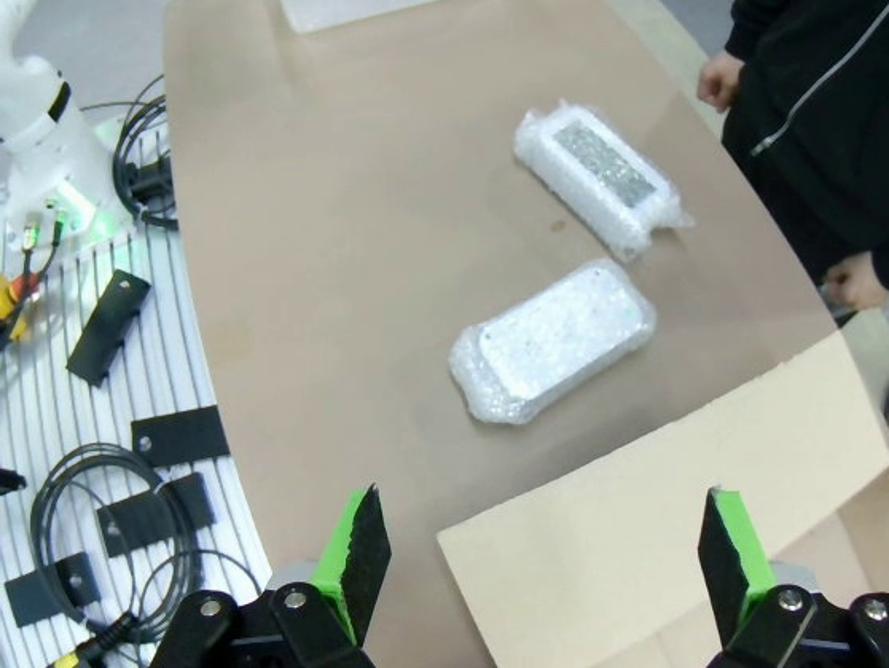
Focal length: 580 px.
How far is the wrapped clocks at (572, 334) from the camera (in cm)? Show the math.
Physical size ≈ 17.3 cm
Edge pixels: (462, 393), (643, 297)
Apparent size = √((643 − 462)² + (393 − 297)²) = 205 px
Depth = focal length × physical size / apparent size = 580 × 17.3 / 205 = 48.9 cm
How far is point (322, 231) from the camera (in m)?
0.532
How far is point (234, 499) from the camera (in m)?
0.568
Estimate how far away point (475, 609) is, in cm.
31.9
